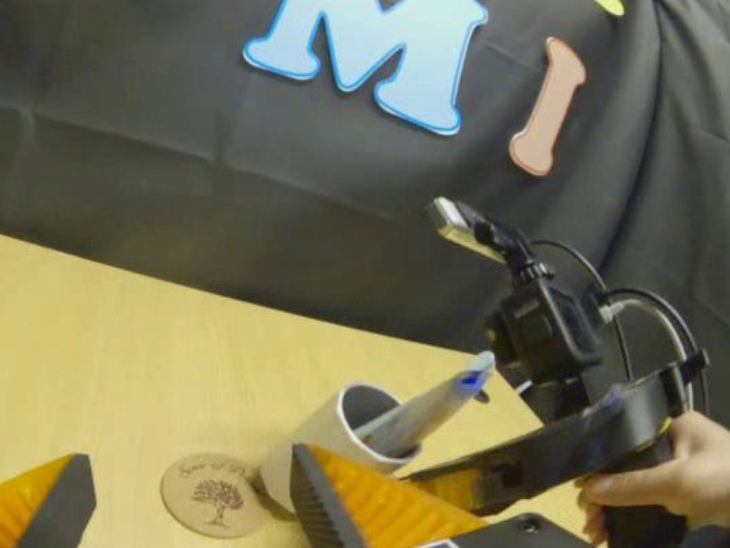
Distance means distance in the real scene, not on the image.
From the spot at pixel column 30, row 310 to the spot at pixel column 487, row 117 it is ninety-six centimetres.
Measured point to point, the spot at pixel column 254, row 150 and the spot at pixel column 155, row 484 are sixty-three centimetres apart.
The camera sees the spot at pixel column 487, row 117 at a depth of ninety centimetres.
